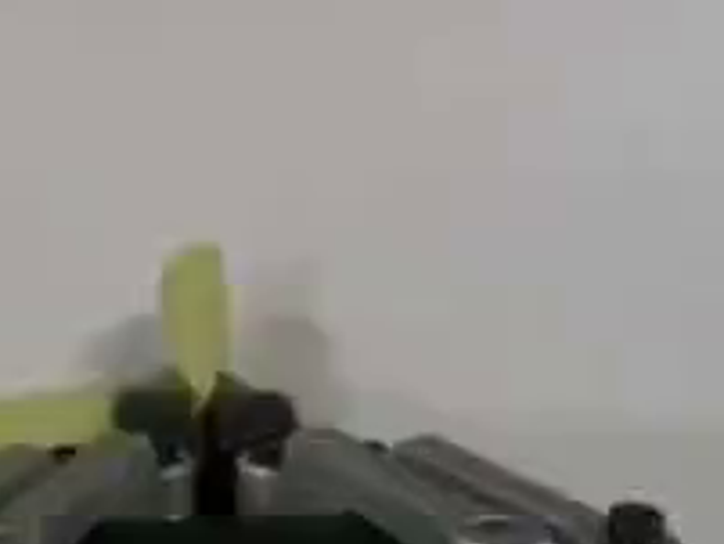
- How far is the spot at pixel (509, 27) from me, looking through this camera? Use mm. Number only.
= 344
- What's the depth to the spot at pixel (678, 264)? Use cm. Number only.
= 27.1
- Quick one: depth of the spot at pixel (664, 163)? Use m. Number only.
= 0.299
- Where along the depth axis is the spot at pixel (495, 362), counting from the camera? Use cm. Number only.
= 24.6
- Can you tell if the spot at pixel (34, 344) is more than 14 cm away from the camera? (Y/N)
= Y.
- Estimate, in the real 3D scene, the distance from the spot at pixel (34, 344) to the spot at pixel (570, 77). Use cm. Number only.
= 16.3
